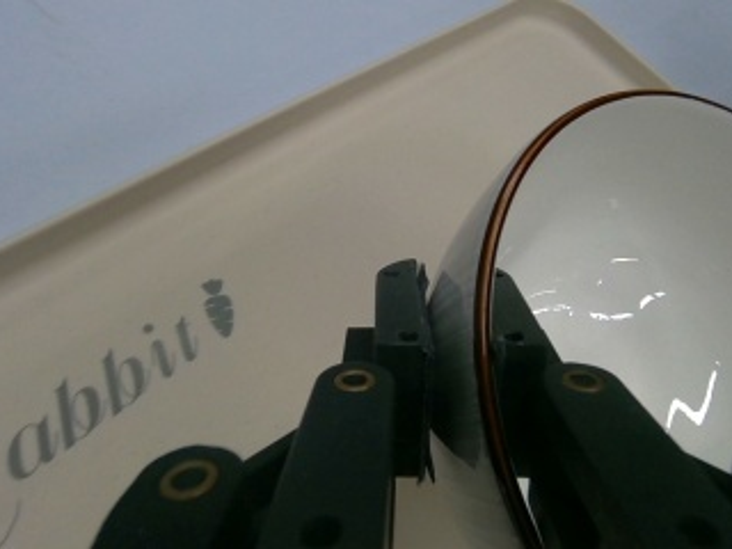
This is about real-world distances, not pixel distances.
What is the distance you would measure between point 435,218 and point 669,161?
4.08 inches

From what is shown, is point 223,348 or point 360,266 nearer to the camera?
point 223,348

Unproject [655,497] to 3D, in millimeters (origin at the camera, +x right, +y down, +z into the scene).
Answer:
(28, 22, 47)

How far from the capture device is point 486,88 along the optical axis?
0.780 ft

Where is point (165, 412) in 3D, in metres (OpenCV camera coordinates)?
(-0.057, 0.040, 0.145)

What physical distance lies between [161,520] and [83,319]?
0.117 meters

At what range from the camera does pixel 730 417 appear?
0.126m

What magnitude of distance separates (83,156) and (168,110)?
0.035 meters

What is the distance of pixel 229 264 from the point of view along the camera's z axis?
0.169 metres

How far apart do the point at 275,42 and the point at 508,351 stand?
0.199 m

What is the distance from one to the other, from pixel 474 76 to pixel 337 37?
68 mm

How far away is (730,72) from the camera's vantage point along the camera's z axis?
30.1cm

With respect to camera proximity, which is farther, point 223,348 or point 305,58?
point 305,58

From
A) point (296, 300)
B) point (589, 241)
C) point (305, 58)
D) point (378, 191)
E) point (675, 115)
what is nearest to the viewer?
point (675, 115)

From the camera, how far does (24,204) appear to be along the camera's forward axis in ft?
0.539

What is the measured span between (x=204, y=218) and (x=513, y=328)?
5.09 inches

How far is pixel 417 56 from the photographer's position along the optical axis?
0.741 ft

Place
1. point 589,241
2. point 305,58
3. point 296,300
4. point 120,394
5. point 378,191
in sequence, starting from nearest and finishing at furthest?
point 589,241 < point 120,394 < point 296,300 < point 378,191 < point 305,58

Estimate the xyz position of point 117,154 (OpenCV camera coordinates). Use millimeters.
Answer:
(-88, -43, 180)

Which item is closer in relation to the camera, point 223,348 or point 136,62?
point 223,348

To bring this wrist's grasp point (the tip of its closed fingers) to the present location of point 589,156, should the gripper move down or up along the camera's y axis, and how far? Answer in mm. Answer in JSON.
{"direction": "up", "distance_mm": 32}

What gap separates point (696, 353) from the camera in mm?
125

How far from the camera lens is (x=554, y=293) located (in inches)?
5.24

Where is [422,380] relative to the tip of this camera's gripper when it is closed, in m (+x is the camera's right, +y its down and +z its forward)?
(-0.006, 0.009, -0.037)

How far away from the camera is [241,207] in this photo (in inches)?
7.05

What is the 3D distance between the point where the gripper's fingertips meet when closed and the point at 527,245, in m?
0.033

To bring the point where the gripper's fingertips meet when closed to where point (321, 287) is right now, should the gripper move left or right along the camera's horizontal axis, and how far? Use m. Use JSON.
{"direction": "left", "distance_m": 0.030}
